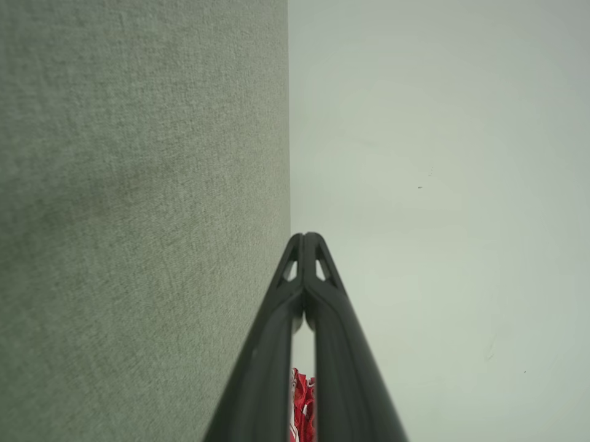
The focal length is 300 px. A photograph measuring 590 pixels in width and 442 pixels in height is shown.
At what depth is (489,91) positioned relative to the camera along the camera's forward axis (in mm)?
412

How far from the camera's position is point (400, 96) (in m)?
0.436

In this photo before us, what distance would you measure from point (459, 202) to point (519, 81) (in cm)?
18.2

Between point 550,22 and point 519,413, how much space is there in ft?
2.183

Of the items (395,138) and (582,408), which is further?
(582,408)

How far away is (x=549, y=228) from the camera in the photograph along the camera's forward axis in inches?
17.40

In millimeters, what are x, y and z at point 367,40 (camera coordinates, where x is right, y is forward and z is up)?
(104, 426, 258)

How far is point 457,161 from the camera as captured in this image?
43.5cm

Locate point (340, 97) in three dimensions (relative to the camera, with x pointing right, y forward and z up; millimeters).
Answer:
(70, 460, 190)

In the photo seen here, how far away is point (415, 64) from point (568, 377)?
0.617 meters

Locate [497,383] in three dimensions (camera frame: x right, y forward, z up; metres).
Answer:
(0.375, 0.515, -0.302)

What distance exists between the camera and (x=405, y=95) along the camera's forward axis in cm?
43.4

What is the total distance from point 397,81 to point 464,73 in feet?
0.300

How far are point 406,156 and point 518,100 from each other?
0.544 feet

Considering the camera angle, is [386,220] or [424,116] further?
[386,220]

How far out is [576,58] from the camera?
377 mm

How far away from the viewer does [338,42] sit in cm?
44.0

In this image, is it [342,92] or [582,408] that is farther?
[582,408]

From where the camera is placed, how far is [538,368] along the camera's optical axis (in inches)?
19.64

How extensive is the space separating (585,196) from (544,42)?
0.748 feet

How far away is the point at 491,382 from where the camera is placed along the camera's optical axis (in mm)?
522
